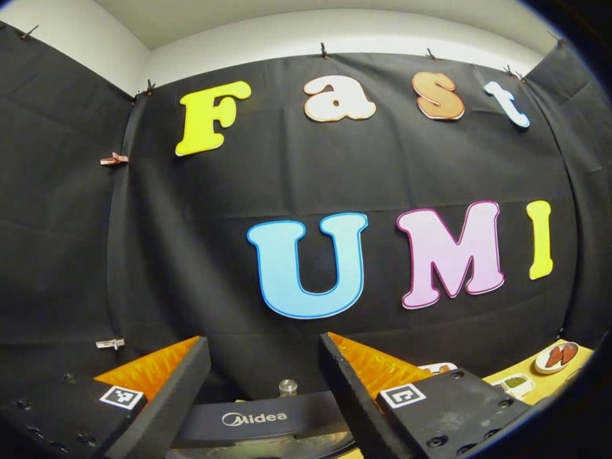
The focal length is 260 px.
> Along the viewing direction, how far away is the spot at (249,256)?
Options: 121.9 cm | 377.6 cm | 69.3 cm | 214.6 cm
69.3 cm
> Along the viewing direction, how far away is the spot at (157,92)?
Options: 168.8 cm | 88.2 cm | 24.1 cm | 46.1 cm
88.2 cm
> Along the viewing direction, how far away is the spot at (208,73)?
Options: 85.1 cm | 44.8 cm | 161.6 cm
85.1 cm
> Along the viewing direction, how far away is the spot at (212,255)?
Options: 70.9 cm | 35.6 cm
70.9 cm
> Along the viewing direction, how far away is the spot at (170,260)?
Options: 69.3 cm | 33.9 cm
69.3 cm
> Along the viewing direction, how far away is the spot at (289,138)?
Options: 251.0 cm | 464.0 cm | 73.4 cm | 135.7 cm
73.4 cm
